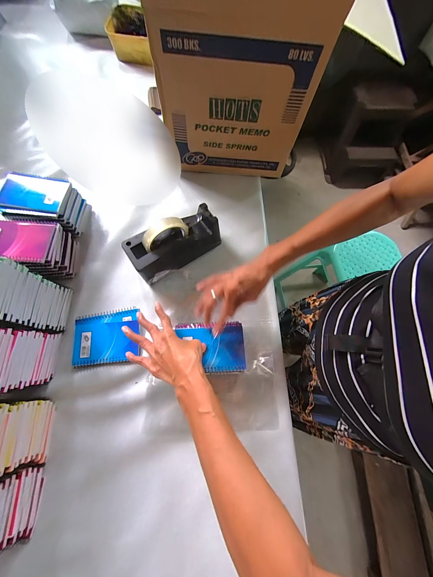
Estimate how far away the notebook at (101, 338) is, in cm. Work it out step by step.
Edges: (72, 349), (139, 349)
Actual span ≈ 14.0 cm
Span in pixels = 139 - 72 = 67 px
Focal length ≈ 220 px
Depth = focal length · actual span / span in pixels = 220 · 14.0 / 67 = 46.0 cm
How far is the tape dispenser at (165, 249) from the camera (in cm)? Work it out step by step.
Edges: (133, 266), (217, 218)
Actual span ≈ 20.7 cm
Span in pixels = √((217 - 133)² + (266 - 218)²) = 97 px
Depth = focal length · actual span / span in pixels = 220 · 20.7 / 97 = 46.9 cm
